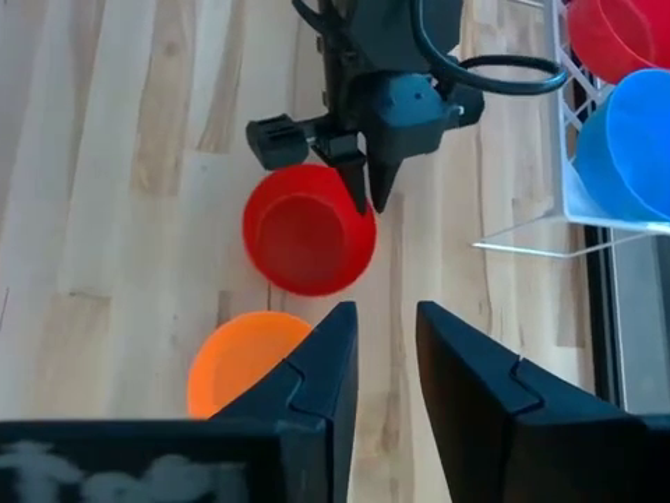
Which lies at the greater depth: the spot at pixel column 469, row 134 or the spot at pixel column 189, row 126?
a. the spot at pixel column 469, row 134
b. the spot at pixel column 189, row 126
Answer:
a
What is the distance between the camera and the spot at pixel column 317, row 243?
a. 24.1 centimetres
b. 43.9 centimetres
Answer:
b
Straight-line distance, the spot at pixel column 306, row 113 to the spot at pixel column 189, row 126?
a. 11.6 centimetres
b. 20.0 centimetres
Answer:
a
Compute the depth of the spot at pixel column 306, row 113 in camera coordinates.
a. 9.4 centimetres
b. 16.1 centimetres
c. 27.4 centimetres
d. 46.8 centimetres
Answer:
d
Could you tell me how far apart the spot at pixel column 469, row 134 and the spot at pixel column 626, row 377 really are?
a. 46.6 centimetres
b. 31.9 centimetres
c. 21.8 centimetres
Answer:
b
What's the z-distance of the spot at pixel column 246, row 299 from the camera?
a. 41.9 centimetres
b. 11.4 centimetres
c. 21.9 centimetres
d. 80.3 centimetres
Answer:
a
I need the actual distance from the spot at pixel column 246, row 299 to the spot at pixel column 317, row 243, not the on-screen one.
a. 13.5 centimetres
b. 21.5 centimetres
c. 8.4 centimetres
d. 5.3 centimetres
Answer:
c
